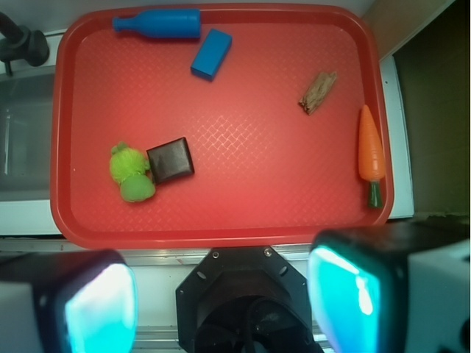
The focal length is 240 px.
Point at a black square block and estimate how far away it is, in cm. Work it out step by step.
Pixel: (171, 159)
Edges: (150, 167), (190, 155)
Span in pixels = √((190 − 150)² + (167 − 155)²) = 42 px
Actual span ≈ 5.1 cm
Depth = focal length × actual span / span in pixels = 240 × 5.1 / 42 = 29.1 cm
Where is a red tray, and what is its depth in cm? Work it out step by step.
Pixel: (257, 220)
Edges: (52, 131), (386, 118)
Span in pixels = √((386 − 52)² + (131 − 118)²) = 334 px
Actual span ≈ 42.3 cm
Depth = focal length × actual span / span in pixels = 240 × 42.3 / 334 = 30.4 cm
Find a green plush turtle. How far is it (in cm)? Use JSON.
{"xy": [129, 172], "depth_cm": 28.5}
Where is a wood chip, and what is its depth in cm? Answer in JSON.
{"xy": [319, 92], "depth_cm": 31.1}
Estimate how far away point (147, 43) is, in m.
0.322
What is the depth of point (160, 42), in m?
0.322
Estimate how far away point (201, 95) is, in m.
0.317
